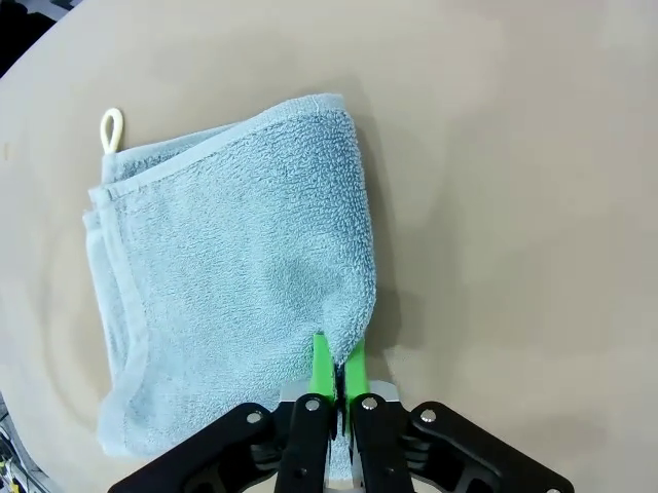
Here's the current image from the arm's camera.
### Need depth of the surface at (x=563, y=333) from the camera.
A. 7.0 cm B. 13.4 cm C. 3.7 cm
B.

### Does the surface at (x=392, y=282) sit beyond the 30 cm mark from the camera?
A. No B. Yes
A.

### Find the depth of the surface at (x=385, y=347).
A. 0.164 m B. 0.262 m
A.

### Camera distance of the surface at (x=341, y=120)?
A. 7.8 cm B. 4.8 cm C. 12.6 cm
C.

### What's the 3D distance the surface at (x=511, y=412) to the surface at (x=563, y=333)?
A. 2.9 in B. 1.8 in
B.

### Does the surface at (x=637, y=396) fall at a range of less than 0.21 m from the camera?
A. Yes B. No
A.

